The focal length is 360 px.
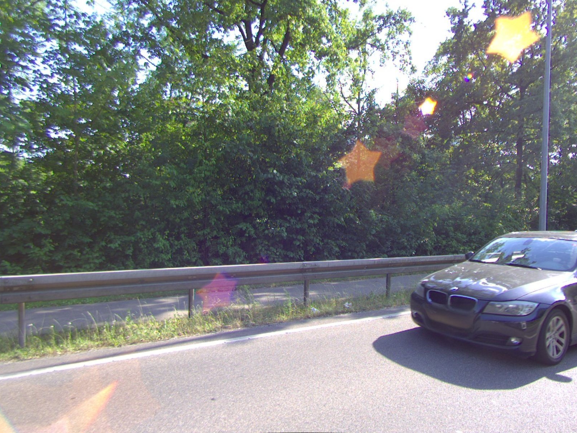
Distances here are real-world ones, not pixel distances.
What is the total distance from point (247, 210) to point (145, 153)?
373 cm

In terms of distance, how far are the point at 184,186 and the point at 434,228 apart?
9402 millimetres

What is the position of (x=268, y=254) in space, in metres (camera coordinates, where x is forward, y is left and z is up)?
(9.48, 0.52, -0.97)

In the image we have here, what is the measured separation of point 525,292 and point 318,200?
642 centimetres

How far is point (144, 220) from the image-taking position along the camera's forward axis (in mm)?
8816

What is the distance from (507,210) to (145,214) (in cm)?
1348

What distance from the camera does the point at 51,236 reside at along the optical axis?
7.71m

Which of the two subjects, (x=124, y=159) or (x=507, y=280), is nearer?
(x=507, y=280)

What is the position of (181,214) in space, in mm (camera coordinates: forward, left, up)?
(8611, 2547, 47)

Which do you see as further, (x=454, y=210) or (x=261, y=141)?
(x=454, y=210)

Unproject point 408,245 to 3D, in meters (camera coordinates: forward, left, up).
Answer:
(12.27, -4.20, -0.99)

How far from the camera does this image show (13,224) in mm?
7840

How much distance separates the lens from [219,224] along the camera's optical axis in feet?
29.9

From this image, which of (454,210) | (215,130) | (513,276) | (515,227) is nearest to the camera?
(513,276)

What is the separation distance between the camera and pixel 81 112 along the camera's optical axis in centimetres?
766

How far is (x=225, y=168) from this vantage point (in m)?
9.00

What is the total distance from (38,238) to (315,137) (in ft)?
22.6

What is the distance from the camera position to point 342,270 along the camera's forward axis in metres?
6.47

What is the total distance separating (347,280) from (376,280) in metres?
0.76

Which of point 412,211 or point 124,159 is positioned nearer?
point 124,159

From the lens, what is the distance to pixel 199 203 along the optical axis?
8.79 meters

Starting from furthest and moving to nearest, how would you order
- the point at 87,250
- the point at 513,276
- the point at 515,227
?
the point at 515,227 → the point at 87,250 → the point at 513,276

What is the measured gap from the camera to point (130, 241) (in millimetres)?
8115
